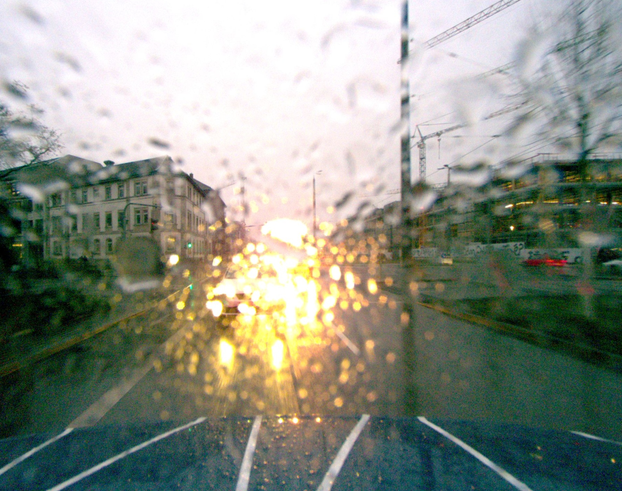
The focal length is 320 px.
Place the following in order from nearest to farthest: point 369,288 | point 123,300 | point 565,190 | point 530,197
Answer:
point 123,300 → point 369,288 → point 565,190 → point 530,197

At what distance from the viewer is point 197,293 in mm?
13625

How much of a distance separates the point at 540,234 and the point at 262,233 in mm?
63281

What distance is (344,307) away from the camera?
9.98 meters

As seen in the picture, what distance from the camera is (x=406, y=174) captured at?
1270 centimetres

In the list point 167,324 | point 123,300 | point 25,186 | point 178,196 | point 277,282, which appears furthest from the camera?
point 178,196

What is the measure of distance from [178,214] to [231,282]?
120 feet

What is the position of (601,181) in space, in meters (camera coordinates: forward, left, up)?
(59.60, -45.52, 10.01)

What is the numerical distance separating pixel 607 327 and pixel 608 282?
11781mm

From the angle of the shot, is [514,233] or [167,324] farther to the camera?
[514,233]

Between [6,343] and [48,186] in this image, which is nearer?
[6,343]

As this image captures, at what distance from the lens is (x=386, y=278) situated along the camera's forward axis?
58.9ft

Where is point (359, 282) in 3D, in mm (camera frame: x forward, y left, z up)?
(17260, -2394, -1965)

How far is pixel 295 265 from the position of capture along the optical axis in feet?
71.4

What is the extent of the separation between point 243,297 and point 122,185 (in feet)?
138

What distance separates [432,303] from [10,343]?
10.6m

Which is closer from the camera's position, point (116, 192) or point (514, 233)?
point (116, 192)

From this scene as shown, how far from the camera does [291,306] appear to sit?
10071 millimetres

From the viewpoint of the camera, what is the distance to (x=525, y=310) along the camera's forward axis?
30.5 feet

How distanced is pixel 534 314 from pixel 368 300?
432 cm

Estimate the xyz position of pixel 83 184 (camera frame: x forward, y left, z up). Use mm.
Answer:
(41790, 33248, 9002)

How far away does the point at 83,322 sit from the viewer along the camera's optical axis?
7061 millimetres

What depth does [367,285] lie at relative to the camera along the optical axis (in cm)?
1523
